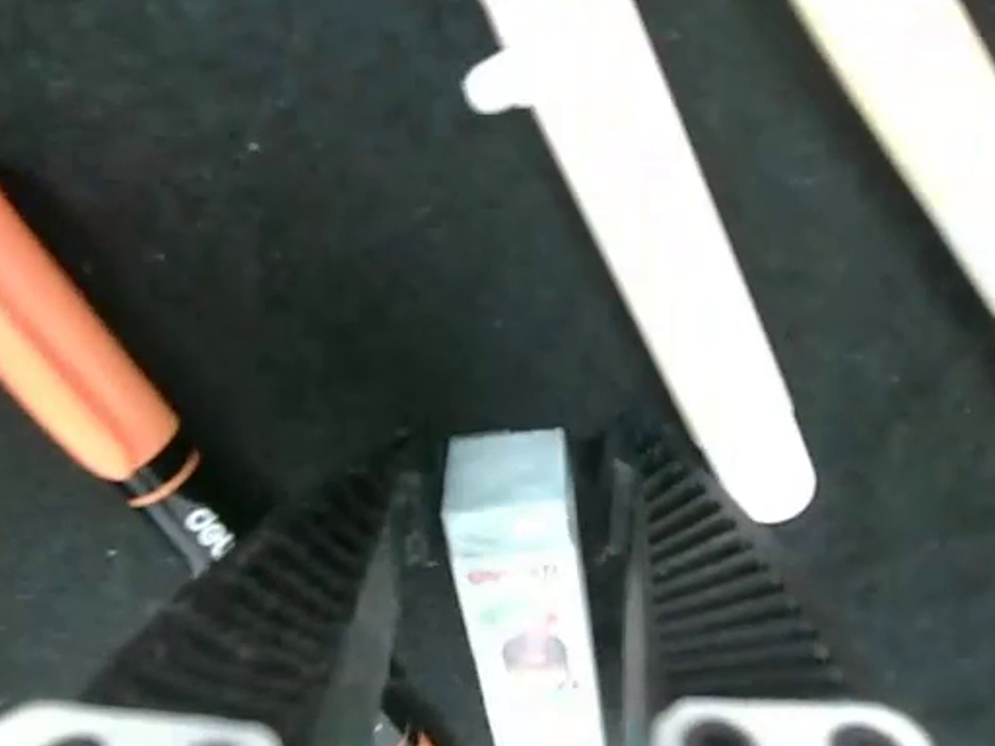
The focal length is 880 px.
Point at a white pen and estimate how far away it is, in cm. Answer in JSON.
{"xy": [624, 251], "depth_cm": 9.3}
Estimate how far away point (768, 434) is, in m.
0.105
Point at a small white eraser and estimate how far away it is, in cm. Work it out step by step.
Pixel: (515, 630)
Endpoints: (463, 617), (587, 602)
Size in pixels = sqrt((587 - 463)^2 + (617 - 602)^2) = 125 px
True size: about 1.7 cm
Depth = focal length * true size / size in pixels = 880 * 1.7 / 125 = 12.0 cm
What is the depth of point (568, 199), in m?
0.101
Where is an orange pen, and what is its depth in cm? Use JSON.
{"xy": [41, 337], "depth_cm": 10.3}
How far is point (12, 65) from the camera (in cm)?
9.7
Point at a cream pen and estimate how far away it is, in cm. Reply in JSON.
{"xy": [931, 94], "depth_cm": 8.4}
